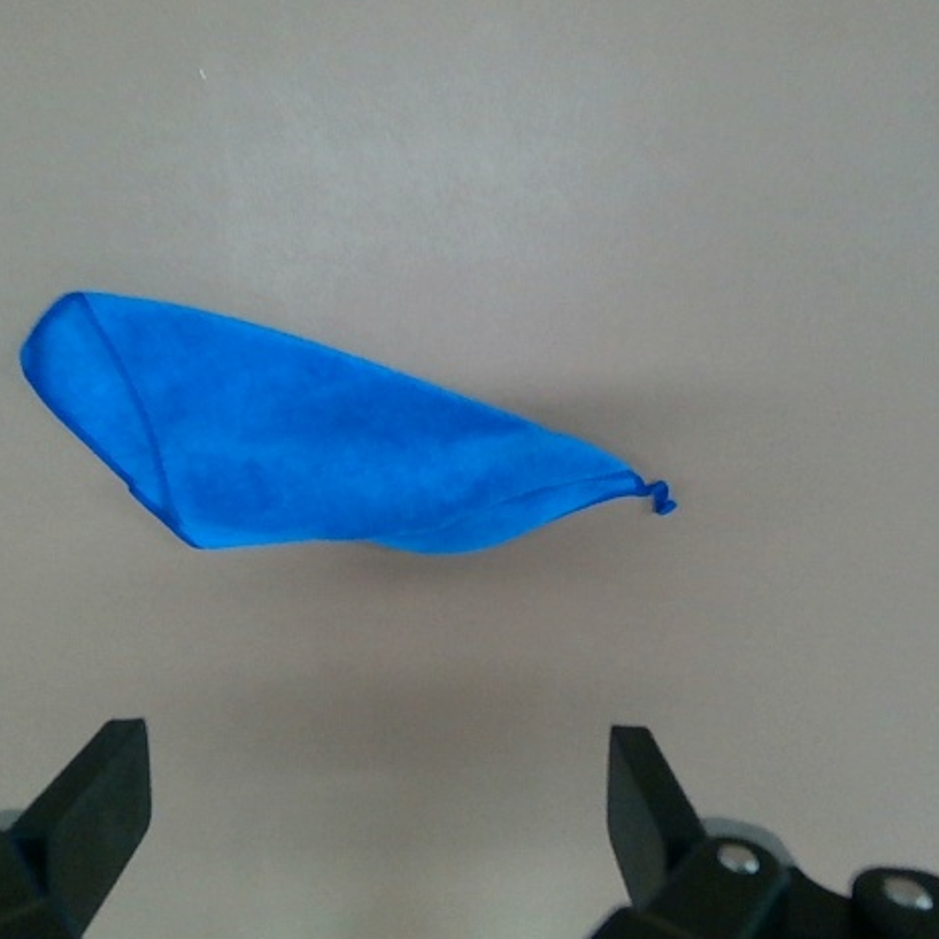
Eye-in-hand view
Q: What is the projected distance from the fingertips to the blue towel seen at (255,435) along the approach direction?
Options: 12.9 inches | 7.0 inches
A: 12.9 inches
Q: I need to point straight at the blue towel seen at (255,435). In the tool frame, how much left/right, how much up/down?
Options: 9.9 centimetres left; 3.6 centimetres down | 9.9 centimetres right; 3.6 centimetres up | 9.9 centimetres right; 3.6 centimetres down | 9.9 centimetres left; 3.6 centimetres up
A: 9.9 centimetres left; 3.6 centimetres up
